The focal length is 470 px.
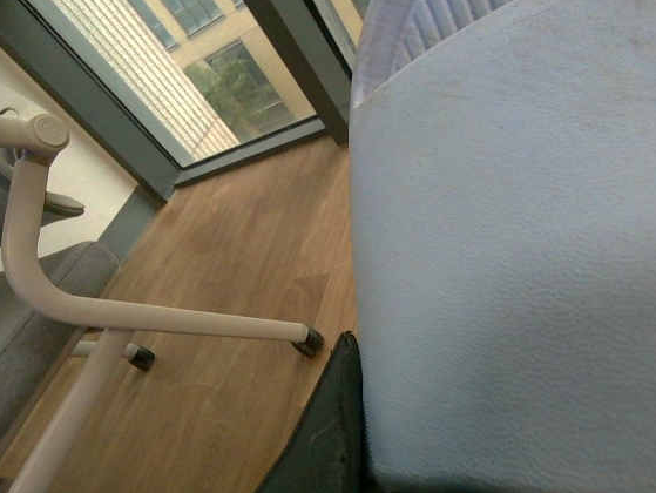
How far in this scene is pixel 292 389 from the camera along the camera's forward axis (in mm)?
800

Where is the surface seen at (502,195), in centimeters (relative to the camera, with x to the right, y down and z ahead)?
(2.3, -0.7, 6.3)

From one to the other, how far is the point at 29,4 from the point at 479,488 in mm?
1753

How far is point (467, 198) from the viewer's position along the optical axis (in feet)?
0.215

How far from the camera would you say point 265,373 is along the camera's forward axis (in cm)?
85.8

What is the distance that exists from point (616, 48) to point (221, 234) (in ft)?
4.410

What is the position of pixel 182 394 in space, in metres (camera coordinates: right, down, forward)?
(-0.295, 0.302, 0.944)

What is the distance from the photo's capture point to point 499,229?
0.062 m

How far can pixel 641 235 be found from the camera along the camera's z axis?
2.39 inches

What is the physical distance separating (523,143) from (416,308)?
0.027 m

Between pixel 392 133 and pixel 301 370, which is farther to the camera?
pixel 301 370

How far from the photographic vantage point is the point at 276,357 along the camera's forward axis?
87.1cm

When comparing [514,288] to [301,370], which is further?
[301,370]

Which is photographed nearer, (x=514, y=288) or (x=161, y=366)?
(x=514, y=288)

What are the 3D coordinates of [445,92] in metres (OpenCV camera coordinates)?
(0.018, -0.024, 0.073)

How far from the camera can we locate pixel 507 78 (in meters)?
0.068

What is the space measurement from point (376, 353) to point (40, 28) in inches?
67.55

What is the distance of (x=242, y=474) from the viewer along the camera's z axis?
0.741 metres

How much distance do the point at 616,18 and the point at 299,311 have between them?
2.863 feet

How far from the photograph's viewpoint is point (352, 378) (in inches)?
2.91
